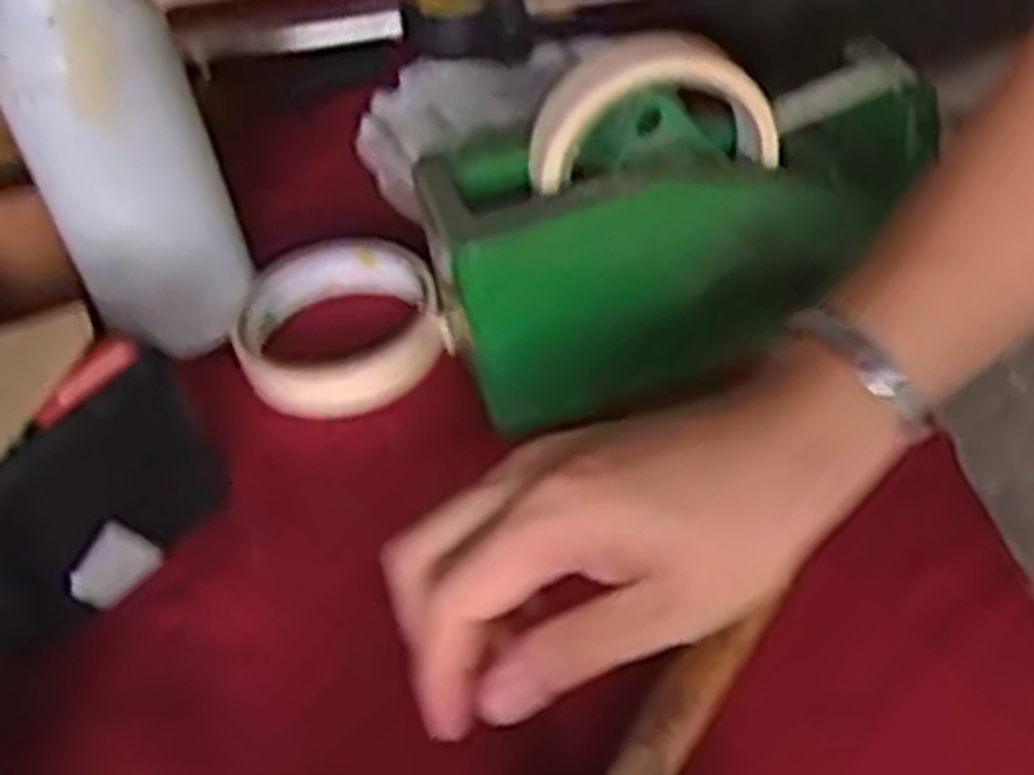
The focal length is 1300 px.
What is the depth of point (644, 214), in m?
0.469
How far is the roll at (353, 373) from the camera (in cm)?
56.3
